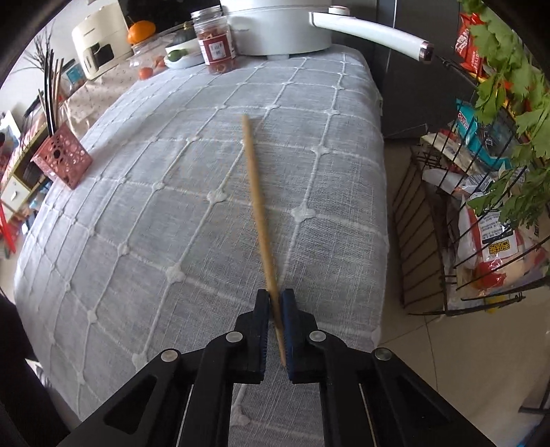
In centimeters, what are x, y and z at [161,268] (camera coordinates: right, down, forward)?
(-8.7, 2.0, 14.3)

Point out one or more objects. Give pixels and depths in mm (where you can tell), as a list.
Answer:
- wooden chopstick (256, 192): 161 mm
- long handle (371, 25)

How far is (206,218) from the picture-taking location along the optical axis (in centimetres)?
15.8

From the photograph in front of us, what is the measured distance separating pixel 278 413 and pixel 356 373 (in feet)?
0.229

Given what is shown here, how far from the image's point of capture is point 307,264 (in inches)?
5.24

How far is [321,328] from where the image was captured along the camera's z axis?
0.117 meters

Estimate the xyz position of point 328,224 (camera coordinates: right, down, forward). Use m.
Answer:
(0.036, -0.013, 0.143)

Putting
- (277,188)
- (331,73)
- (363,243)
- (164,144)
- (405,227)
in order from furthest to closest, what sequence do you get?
(405,227) → (331,73) → (164,144) → (277,188) → (363,243)

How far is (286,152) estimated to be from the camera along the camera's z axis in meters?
0.179

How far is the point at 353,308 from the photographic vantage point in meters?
0.120

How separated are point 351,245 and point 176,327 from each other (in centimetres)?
12.9

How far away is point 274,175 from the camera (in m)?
0.168

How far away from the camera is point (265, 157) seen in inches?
7.05

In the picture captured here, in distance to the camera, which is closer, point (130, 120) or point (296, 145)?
point (296, 145)

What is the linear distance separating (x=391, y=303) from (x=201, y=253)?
16.79 inches

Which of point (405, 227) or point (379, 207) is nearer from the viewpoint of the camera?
point (379, 207)

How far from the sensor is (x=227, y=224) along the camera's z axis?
152 mm

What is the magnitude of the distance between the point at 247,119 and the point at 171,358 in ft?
0.764
